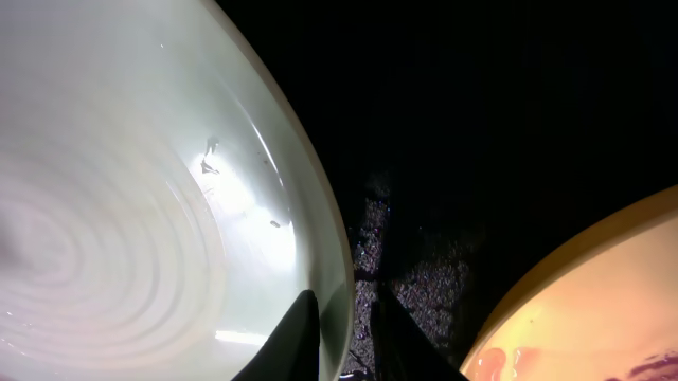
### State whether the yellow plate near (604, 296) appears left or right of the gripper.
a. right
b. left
a

